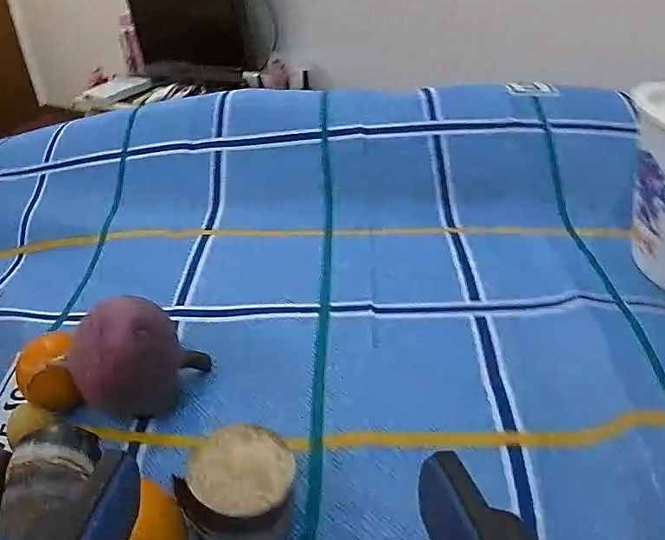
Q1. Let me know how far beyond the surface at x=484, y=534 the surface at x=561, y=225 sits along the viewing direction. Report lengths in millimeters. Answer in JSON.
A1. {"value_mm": 236}

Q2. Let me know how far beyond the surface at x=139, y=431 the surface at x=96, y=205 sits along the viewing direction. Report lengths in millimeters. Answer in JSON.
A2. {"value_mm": 157}

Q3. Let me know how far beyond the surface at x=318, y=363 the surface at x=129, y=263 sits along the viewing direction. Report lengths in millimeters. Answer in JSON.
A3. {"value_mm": 88}

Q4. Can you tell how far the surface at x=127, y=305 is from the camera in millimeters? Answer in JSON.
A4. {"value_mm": 206}

